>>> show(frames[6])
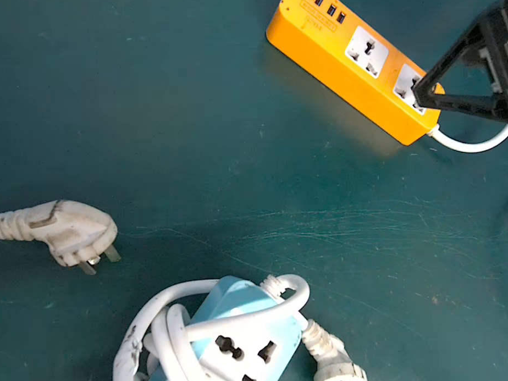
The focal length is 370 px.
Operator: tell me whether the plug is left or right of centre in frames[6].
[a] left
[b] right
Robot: a
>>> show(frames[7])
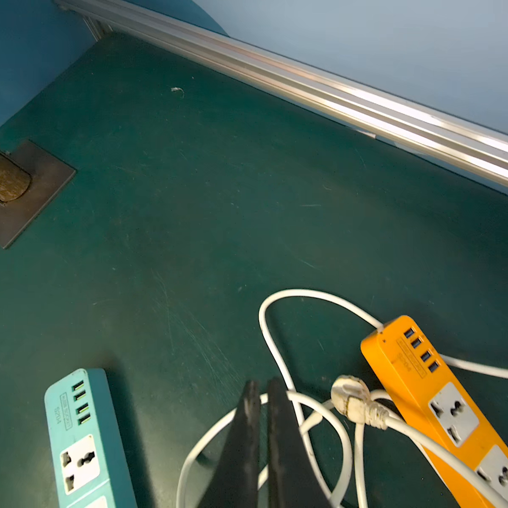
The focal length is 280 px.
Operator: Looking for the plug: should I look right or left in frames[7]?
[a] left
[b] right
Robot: b
